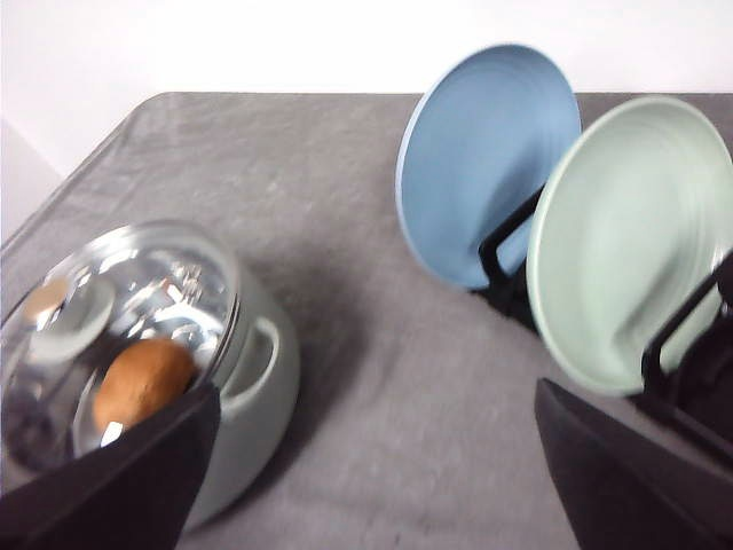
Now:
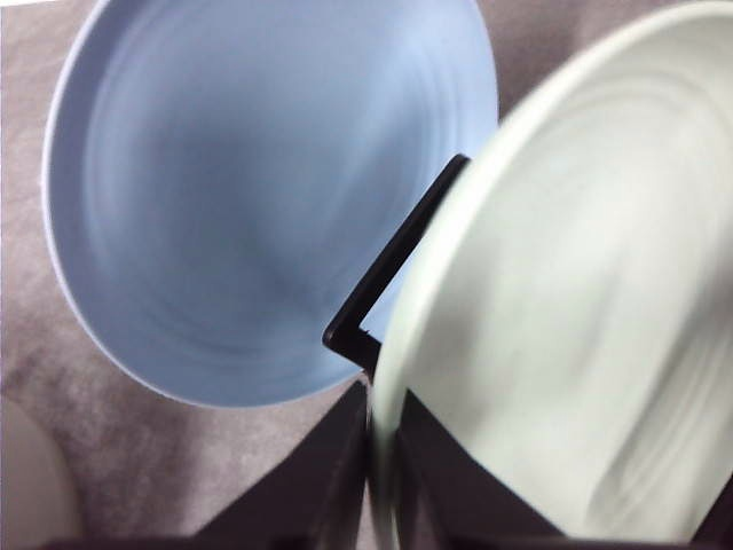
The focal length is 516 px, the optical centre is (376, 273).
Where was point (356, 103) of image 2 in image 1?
[511, 137]
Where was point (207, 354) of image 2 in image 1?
[426, 237]
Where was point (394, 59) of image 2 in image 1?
[533, 120]
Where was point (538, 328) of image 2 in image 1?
[601, 209]
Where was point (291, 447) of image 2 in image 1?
[436, 330]
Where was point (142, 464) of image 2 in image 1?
[337, 337]
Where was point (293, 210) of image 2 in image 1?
[472, 183]
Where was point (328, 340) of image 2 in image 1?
[484, 244]
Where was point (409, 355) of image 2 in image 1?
[562, 171]
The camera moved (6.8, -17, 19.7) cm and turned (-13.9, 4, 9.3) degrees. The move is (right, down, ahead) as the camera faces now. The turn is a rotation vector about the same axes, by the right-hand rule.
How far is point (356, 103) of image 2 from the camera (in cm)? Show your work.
In image 1: (511, 137)
Lens distortion: small
Corrected for the turn = (511, 137) rotated by (13.9, -4, -9.3) degrees = (449, -25)
Disparity in y = -25 - 103 = -128 px
Pixels from centre = -25 - 273 = -298 px
Depth = (focal length * move down - pixels from centre * move ahead) / disparity = (516 * (-17) - (-298) * 19.7) / (-128) = (-8772 - (-5870.6)) / (-128) = -2901.4 / (-128) = 22.7 cm
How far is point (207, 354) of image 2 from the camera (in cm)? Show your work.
In image 1: (426, 237)
Lens distortion: small
Corrected for the turn = (426, 237) rotated by (13.9, -4, -9.3) degrees = (374, 102)
Disparity in y = 102 - 354 = -252 px
Pixels from centre = 102 - 273 = -171 px
Depth = (focal length * move down - pixels from centre * move ahead) / disparity = (516 * (-17) - (-171) * 19.7) / (-252) = (-8772 - (-3368.7)) / (-252) = -5403.3 / (-252) = 21.4 cm
